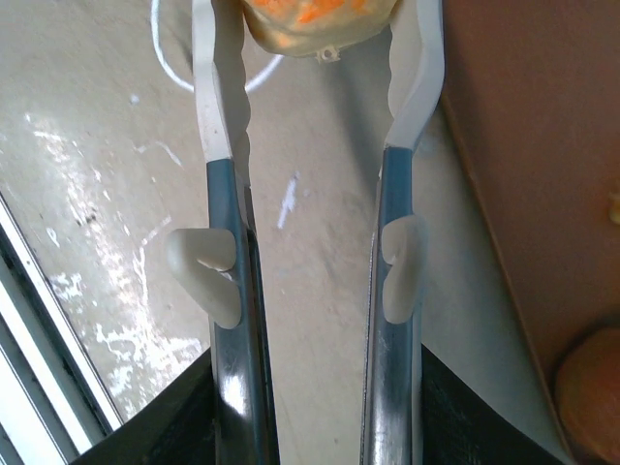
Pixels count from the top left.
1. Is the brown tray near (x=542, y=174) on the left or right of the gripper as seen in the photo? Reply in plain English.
Relative to my fingers, the brown tray near (x=542, y=174) is on my right.
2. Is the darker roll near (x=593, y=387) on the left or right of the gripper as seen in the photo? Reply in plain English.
Relative to my fingers, the darker roll near (x=593, y=387) is on my right.
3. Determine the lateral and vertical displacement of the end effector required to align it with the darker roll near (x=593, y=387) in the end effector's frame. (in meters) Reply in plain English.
To line the gripper up with the darker roll near (x=593, y=387) in its own frame, it should move 0.181 meters right and 0.131 meters down.
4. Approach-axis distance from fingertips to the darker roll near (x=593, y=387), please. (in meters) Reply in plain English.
For the fingertips to be even with the darker roll near (x=593, y=387), the arm must advance 0.102 meters.
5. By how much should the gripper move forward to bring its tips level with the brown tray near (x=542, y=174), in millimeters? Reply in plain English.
The axial distance from the jaws to the brown tray near (x=542, y=174) is 185 millimeters.
